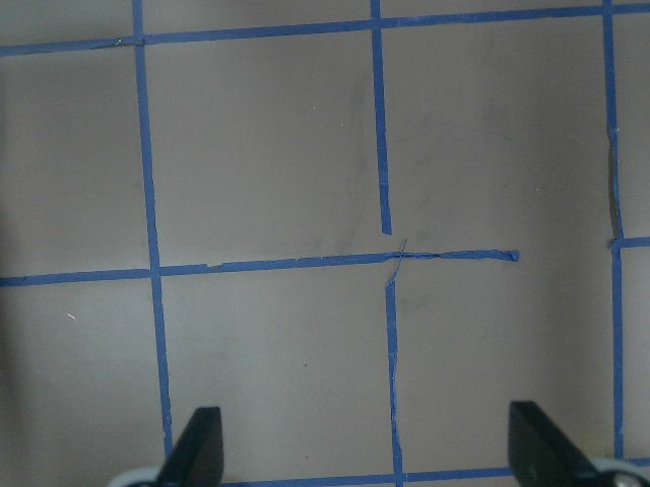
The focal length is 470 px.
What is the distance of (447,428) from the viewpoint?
0.503m

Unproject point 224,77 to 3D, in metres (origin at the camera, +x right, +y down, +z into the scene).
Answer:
(-0.104, -0.172, 0.483)

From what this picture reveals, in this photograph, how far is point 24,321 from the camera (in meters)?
0.500

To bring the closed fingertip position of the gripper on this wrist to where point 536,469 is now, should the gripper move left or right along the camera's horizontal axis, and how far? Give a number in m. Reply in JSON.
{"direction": "right", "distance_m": 0.044}

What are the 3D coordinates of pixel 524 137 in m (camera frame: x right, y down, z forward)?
(0.204, -0.111, 0.485)

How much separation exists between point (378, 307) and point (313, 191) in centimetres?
14.0

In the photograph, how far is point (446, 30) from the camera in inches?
18.86

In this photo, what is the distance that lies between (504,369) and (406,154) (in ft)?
0.818

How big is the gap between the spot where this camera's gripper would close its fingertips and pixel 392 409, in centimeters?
36.7

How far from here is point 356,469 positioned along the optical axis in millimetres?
507

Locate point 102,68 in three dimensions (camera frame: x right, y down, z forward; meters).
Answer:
(-0.231, -0.182, 0.484)

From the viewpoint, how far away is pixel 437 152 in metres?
0.487

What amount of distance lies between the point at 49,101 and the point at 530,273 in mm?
531

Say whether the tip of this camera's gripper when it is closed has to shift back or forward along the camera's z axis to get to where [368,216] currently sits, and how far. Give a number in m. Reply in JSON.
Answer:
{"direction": "forward", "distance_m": 0.331}

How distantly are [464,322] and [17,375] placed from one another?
1.577ft

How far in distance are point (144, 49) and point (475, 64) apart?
339 mm

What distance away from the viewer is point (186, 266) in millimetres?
496

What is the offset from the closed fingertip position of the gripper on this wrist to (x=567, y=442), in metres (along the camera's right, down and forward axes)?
(0.049, -0.008, -0.042)

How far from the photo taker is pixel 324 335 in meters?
0.499

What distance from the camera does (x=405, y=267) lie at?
494 mm

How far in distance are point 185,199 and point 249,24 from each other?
0.190 metres

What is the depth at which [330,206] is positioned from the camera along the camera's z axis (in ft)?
1.610
